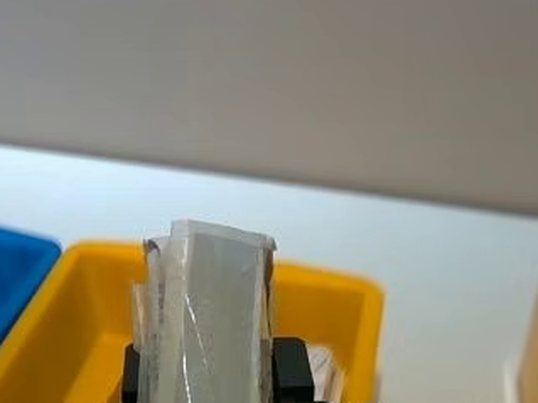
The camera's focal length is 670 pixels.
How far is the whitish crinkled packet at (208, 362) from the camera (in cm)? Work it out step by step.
Real span ≈ 2.9 cm
Edge pixels: (140, 364), (270, 361)
Span in pixels = sqrt((270 - 140)^2 + (364 - 361)^2) = 130 px
Distance from the camera = focal length * real span / span in pixels = 670 * 2.9 / 130 = 14.9 cm
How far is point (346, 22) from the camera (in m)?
0.419
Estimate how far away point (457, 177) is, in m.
0.468
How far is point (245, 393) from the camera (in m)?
0.141
